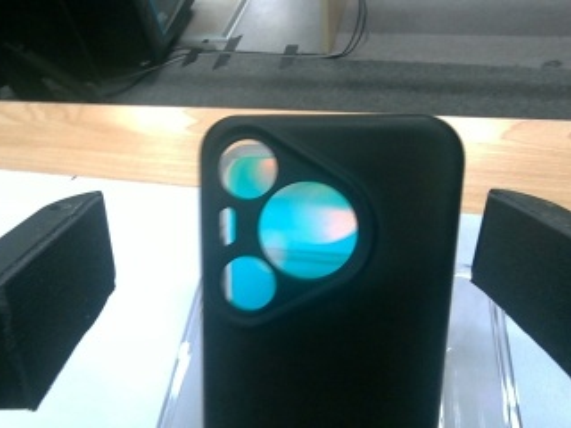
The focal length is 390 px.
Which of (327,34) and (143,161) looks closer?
(143,161)

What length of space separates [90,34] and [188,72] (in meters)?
0.410

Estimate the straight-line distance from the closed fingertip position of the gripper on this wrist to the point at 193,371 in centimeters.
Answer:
11.9

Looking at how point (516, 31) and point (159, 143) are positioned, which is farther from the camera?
point (516, 31)

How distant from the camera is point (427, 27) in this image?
1513 mm

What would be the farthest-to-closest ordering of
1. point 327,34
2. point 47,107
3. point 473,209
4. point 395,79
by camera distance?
point 327,34
point 395,79
point 47,107
point 473,209

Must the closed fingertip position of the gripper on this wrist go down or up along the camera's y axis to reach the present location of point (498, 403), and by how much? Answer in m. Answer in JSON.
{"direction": "down", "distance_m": 0.075}

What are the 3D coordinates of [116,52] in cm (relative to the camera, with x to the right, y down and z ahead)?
(-59.0, -56.5, 132.0)

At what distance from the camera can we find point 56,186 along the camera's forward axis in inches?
11.02

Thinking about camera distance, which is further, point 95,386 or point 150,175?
point 150,175

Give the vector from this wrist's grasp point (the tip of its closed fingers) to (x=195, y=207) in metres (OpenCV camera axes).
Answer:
(-0.062, -0.011, 0.140)

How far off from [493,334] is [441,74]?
4.477 ft

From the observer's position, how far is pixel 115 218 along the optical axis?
256mm

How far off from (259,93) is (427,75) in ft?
1.938

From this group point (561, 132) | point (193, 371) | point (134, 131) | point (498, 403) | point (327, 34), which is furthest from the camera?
point (327, 34)

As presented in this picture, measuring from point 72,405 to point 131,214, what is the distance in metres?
0.117

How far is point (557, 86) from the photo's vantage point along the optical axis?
125.8 centimetres

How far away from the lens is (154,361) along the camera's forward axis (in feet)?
0.649

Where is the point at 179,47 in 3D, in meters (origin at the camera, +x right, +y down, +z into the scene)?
(-0.461, -0.723, 1.650)

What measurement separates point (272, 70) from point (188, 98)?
340 millimetres

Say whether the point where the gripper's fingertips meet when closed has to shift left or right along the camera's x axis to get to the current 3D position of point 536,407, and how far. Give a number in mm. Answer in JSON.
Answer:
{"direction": "right", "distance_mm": 102}

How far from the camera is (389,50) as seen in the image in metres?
1.470

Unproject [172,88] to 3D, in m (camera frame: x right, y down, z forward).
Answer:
(-0.447, -0.496, 1.503)

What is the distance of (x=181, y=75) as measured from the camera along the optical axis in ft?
5.065

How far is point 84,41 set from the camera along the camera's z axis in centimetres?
120.9

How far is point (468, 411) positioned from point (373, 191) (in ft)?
0.395

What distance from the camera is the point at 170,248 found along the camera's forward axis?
0.776 ft
